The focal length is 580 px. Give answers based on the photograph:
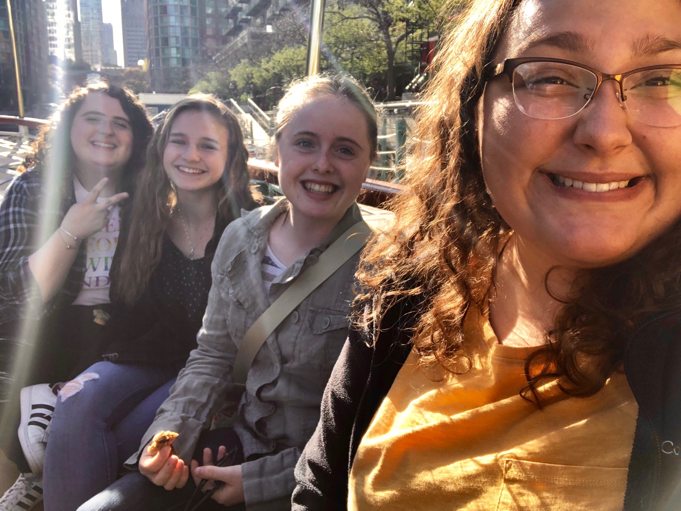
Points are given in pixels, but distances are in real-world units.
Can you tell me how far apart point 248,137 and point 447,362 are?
1.77m

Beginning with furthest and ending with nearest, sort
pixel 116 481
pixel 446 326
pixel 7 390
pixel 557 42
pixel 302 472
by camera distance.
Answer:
1. pixel 7 390
2. pixel 116 481
3. pixel 302 472
4. pixel 446 326
5. pixel 557 42

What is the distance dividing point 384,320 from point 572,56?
618mm

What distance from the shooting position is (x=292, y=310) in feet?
5.61

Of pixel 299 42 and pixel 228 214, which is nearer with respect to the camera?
pixel 228 214

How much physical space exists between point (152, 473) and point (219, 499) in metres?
0.20

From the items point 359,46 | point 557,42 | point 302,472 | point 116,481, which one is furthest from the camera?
point 359,46

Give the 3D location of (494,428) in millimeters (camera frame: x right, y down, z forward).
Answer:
(252, 284, 945)

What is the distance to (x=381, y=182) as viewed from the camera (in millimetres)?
2080

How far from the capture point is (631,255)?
93cm

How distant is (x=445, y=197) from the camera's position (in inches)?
50.4

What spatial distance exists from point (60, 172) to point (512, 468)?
2235mm

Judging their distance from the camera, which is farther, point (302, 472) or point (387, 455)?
point (302, 472)

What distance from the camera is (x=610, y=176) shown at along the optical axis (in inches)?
34.1

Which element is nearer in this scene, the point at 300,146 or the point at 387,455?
the point at 387,455

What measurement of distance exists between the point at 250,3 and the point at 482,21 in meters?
51.0

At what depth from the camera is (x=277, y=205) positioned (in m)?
1.96

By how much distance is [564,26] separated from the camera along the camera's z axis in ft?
2.85

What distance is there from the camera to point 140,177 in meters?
2.43

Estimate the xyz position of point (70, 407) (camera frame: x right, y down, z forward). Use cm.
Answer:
(-91, 51, 194)

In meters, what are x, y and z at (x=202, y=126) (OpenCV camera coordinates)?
(-0.55, -0.52, 2.30)

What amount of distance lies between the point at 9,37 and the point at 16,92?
13.6 inches

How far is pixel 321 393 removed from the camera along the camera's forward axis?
1656mm
